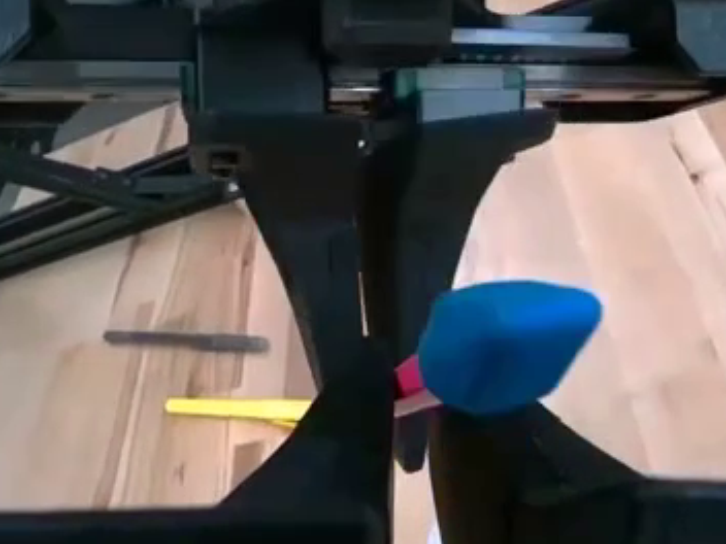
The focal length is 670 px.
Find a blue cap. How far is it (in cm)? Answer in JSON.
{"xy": [500, 347], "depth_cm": 7.0}
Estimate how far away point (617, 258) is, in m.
0.362
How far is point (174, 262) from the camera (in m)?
0.522
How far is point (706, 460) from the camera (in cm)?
28.5
